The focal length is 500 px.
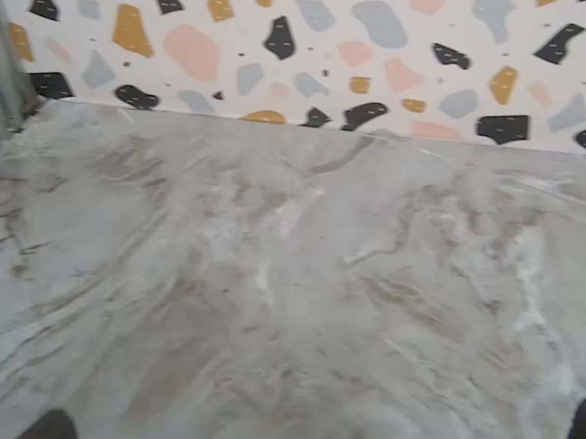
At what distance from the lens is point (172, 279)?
1.274 ft

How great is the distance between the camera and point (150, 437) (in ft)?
1.031

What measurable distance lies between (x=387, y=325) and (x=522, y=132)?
0.284m

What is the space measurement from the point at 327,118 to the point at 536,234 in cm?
23.7

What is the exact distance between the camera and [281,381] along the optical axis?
0.335 m

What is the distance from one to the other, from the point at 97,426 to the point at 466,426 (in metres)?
0.220

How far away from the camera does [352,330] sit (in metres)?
0.359

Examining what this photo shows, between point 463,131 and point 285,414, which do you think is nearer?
point 285,414

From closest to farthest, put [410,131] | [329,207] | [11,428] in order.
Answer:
[11,428] < [329,207] < [410,131]

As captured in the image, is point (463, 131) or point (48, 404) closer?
point (48, 404)

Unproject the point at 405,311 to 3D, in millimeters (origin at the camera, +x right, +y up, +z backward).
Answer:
(83, -60, -370)

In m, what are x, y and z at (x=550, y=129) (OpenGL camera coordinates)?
(0.276, 0.090, -0.511)

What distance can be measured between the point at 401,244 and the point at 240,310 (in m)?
0.138

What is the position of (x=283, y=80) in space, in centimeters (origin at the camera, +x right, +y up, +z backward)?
(-0.9, 13.7, -51.3)

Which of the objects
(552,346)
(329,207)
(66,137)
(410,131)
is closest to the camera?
(552,346)

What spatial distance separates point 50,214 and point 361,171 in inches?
10.65

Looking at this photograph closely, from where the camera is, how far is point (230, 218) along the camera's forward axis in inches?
16.93

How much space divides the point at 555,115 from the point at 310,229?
0.292m

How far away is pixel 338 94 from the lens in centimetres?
51.6

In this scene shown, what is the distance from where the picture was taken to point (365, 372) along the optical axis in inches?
13.36

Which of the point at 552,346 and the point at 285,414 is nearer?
the point at 285,414

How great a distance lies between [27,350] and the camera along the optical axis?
351 mm

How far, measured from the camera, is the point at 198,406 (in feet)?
1.068
